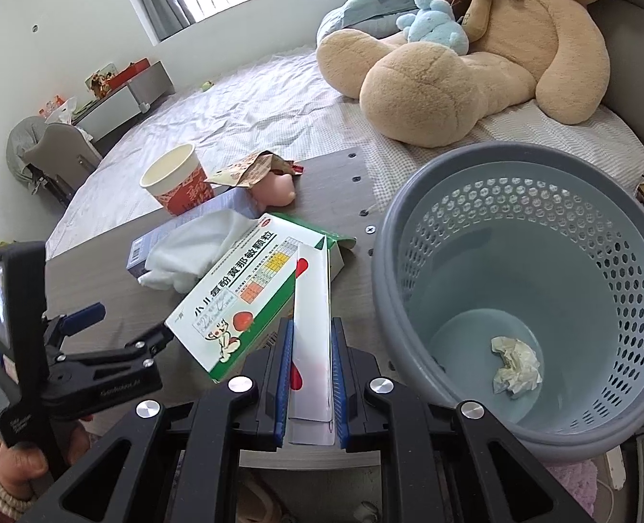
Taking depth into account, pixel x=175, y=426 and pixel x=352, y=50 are 28.0 inches apart.
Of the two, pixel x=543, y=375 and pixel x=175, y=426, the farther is pixel x=543, y=375.
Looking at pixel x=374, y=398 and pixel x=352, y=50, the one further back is pixel x=352, y=50.
